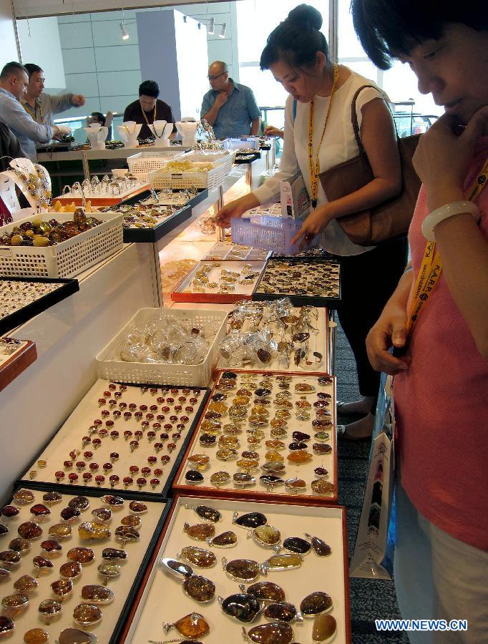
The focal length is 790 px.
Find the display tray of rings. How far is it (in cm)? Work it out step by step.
Location: (120, 441)
Endpoints: (18, 483), (205, 401)
Size in pixels = sqrt((205 - 18)^2 + (483 - 401)^2) = 204 px
True size ≈ 34.4 cm
Distance from the camera = focal length * true size / size in pixels = 790 * 34.4 / 204 = 133.2 cm
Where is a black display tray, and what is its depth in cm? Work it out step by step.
Location: (116, 489)
Endpoints: (16, 485), (192, 436)
Size in pixels = sqrt((192 - 16)^2 + (485 - 436)^2) = 183 px
True size ≈ 28.7 cm
Distance from the camera = focal length * true size / size in pixels = 790 * 28.7 / 183 = 123.9 cm
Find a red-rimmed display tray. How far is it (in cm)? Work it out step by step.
Location: (262, 448)
Endpoints: (173, 482), (335, 422)
Size in pixels = sqrt((335 - 173)^2 + (482 - 422)^2) = 173 px
True size ≈ 27.8 cm
Distance from the camera = focal length * true size / size in pixels = 790 * 27.8 / 173 = 126.9 cm
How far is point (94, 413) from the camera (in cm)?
141.9
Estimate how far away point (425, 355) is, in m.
1.106
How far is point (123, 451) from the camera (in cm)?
132.3
